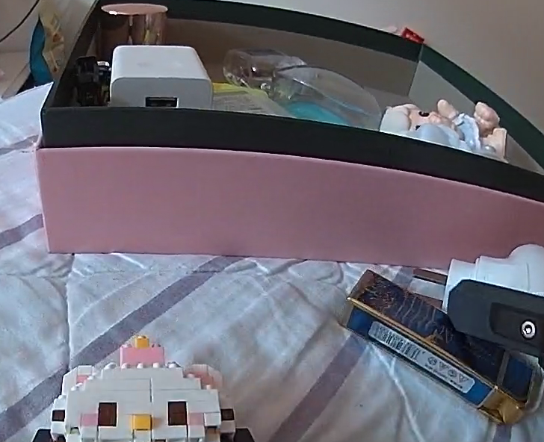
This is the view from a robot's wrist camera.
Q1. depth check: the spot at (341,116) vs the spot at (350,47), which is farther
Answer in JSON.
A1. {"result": "spot at (350,47)"}

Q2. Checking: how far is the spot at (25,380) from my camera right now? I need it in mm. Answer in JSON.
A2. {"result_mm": 111}

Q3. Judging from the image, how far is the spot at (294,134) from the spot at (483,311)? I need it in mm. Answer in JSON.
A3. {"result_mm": 87}

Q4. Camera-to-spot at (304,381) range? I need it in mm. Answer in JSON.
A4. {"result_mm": 138}

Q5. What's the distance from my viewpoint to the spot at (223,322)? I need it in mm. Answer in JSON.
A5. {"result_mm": 149}

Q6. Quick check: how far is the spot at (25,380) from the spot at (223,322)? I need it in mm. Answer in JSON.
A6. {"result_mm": 67}

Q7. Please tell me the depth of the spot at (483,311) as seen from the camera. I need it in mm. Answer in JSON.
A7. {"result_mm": 147}

